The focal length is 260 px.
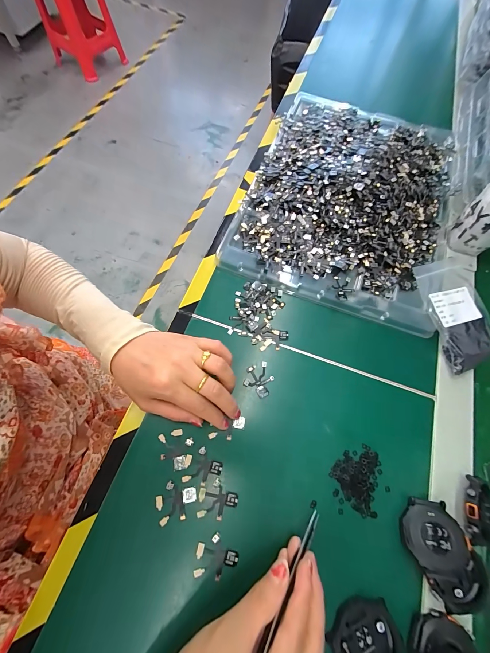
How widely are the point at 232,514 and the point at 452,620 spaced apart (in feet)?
0.622

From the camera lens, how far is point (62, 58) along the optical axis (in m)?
1.709

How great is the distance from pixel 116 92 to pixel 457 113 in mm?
2119

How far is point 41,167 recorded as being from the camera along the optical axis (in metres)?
1.458

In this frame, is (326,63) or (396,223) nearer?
(396,223)

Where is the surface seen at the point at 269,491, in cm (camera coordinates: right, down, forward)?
(2.2, 15.2, 24.0)

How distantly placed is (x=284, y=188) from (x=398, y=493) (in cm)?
36.9

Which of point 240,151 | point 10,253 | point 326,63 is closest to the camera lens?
point 10,253

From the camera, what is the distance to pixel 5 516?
29.9 cm

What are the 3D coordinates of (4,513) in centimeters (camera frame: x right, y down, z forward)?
(-27.7, 21.6, 29.9)

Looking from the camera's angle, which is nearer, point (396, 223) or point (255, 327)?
point (255, 327)

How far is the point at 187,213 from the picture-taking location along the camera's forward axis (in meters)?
1.419

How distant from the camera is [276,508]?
0.235 meters

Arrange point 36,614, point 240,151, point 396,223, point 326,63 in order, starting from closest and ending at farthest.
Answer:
point 36,614 → point 396,223 → point 326,63 → point 240,151

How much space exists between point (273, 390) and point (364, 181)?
29.4 centimetres

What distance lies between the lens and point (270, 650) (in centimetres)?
16.1

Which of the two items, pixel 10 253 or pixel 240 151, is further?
pixel 240 151

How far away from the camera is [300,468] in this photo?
250mm

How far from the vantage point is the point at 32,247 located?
311 mm

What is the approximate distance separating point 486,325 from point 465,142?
30.8 centimetres

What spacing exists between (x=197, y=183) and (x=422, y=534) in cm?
166.8

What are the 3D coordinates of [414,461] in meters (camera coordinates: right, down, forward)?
(0.165, 0.131, 0.252)

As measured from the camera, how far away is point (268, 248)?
1.051 ft
